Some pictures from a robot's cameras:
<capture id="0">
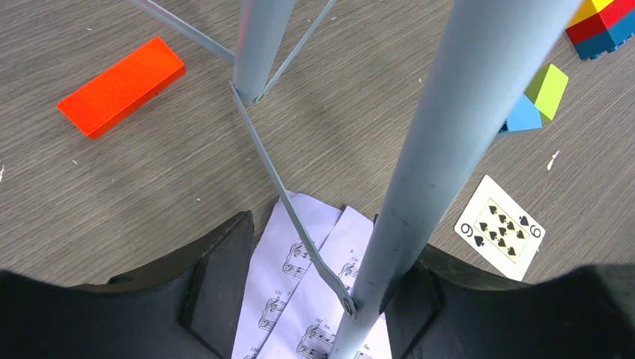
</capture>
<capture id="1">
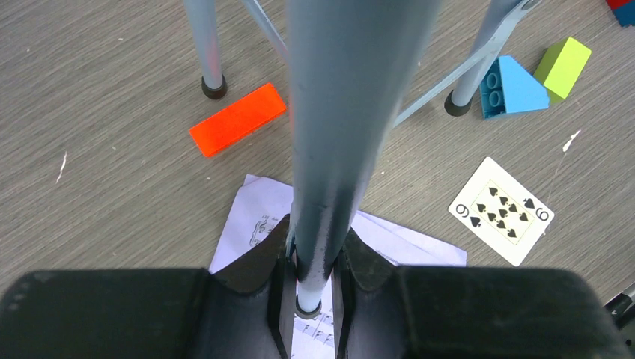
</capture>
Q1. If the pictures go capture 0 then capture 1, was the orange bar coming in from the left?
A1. yes

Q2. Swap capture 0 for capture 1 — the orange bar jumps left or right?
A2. right

